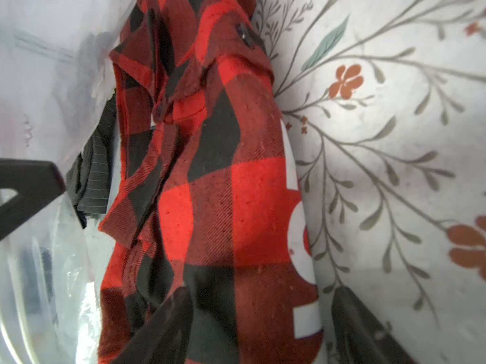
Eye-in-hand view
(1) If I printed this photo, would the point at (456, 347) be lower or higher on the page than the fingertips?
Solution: In the photo, the point at (456, 347) appears lower than the fingertips.
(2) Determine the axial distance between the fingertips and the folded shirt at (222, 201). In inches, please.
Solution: The folded shirt at (222, 201): 0.8 in.
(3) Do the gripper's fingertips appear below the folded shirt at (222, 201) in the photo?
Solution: Yes.
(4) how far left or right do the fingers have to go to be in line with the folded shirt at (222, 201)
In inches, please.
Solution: Roughly 0.7 in to the left for the folded shirt at (222, 201).
